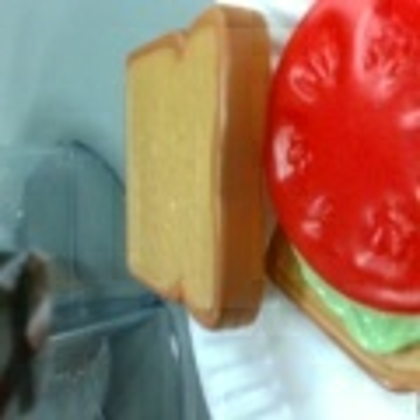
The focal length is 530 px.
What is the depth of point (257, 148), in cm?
12.8
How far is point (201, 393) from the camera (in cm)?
21.8
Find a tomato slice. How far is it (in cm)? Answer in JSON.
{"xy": [341, 162], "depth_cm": 11.2}
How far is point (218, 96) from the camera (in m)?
0.125
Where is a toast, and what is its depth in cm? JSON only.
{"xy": [197, 96], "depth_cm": 13.5}
